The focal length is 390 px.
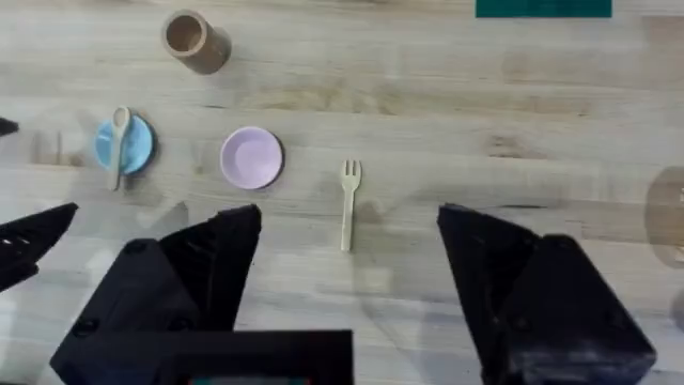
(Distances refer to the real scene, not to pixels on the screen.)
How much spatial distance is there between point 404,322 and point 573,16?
42.6 cm

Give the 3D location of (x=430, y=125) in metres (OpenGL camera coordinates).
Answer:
(0.104, 0.076, -0.484)

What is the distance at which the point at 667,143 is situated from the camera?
458 millimetres

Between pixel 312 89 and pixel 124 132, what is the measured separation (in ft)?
0.81

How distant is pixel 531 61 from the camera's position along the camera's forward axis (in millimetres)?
479

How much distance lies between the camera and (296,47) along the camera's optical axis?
1.663ft

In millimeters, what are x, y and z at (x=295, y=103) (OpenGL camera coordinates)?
(-65, 107, -501)

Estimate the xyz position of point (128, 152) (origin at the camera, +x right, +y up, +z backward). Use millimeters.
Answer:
(-285, 45, -511)

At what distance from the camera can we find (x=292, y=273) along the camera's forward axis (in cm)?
48.7

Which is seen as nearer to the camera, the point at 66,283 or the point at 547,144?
the point at 547,144

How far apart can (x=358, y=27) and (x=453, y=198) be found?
249mm

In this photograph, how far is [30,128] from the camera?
1.745ft

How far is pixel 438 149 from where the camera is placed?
481mm

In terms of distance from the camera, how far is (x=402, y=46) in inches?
19.47

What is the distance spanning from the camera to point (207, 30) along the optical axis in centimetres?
45.9

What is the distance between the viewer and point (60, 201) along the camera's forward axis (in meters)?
0.52

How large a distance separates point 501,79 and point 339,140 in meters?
0.21

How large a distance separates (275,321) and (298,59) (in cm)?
33.4

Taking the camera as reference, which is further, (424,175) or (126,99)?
(126,99)

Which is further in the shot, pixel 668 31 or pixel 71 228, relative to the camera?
pixel 71 228

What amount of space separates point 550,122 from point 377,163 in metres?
0.21
